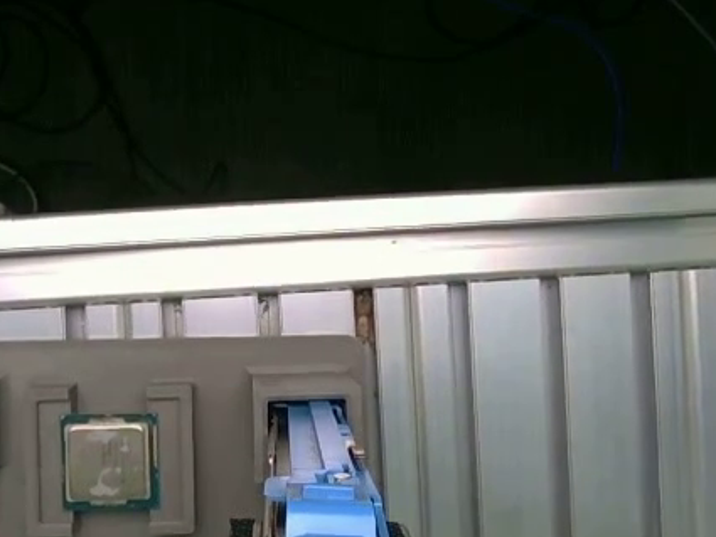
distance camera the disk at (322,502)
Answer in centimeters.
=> 13.8 centimeters.
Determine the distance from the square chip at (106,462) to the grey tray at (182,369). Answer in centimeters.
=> 4.6 centimeters.
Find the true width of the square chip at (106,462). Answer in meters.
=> 0.036 meters.
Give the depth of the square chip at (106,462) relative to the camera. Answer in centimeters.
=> 25.8 centimeters.
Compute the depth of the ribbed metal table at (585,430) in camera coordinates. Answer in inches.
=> 11.3 inches.
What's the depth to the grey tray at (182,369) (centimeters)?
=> 27.1 centimeters.
